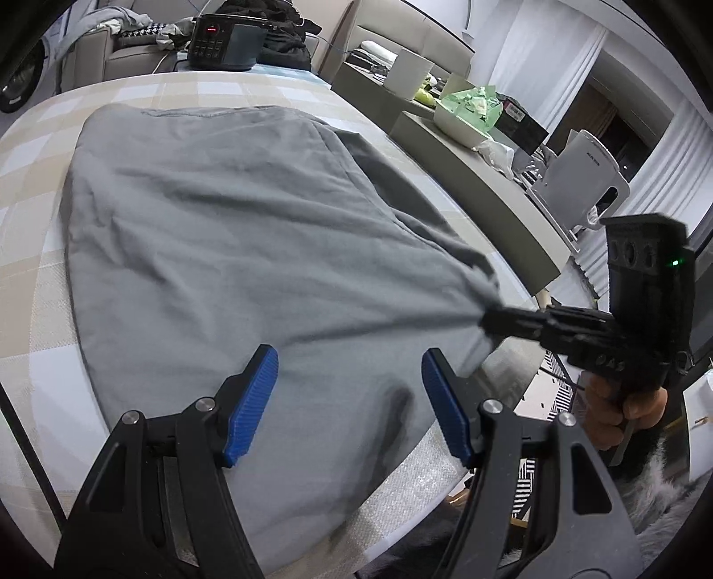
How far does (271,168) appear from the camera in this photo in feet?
0.704

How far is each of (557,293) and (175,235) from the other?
2.180 metres

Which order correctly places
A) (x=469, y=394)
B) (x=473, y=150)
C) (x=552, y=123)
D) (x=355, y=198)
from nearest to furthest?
(x=469, y=394) → (x=355, y=198) → (x=473, y=150) → (x=552, y=123)

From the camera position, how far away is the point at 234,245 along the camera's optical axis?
0.535 feet

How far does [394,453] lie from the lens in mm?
126

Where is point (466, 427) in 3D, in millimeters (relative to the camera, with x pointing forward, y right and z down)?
(68, 35, 45)

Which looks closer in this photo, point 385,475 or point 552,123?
point 385,475

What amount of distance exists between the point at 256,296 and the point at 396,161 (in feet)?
1.118

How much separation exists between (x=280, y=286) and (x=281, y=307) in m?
0.014

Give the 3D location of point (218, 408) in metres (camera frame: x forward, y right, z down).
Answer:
(0.071, -0.042, 0.040)

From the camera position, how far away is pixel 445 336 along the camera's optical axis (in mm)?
186

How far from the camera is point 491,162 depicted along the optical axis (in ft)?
1.569

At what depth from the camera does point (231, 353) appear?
12.6cm

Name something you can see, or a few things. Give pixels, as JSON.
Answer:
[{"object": "small green light", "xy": [674, 262]}]

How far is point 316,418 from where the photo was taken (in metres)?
0.124

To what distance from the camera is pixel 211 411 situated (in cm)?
6.9

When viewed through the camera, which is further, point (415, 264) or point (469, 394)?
point (415, 264)

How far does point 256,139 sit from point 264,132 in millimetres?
16
